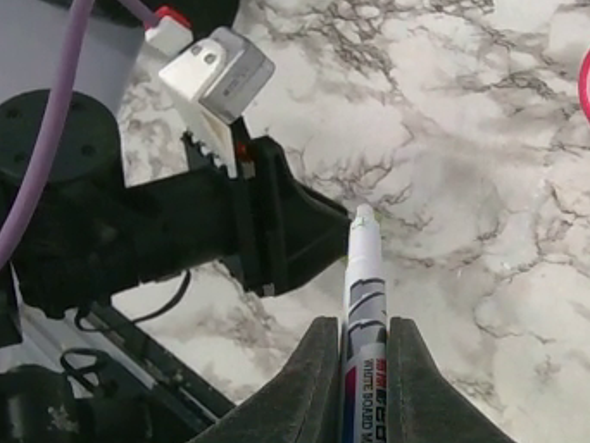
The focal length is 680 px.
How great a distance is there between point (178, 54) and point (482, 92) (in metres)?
0.202

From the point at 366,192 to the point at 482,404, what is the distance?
7.10 inches

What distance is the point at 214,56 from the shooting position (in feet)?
1.195

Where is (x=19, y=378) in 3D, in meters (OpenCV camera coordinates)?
(-0.208, 0.121, 0.550)

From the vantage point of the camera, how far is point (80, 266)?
36.8 centimetres

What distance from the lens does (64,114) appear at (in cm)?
32.1

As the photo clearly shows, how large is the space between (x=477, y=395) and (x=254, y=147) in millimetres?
204

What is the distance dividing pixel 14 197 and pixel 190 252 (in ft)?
0.355

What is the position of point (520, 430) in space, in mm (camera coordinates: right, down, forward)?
(134, 125, 387)

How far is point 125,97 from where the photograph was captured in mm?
782

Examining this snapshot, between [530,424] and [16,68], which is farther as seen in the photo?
[16,68]

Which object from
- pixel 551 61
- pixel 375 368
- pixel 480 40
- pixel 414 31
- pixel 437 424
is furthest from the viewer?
pixel 414 31

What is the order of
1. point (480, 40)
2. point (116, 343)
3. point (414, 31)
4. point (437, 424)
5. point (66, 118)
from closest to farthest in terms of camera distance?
point (437, 424)
point (66, 118)
point (480, 40)
point (414, 31)
point (116, 343)

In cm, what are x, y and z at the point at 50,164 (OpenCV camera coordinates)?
(-10.4, -2.4, 31.2)

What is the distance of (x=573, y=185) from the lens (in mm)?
393

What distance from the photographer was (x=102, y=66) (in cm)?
80.9

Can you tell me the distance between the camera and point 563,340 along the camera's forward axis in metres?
0.378

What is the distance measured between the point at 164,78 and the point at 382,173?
18.6cm

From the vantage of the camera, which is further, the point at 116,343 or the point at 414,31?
the point at 116,343

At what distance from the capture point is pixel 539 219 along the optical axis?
40.4 cm

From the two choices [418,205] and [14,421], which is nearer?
[418,205]

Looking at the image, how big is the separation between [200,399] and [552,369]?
1.064 ft

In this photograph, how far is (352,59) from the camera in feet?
1.790
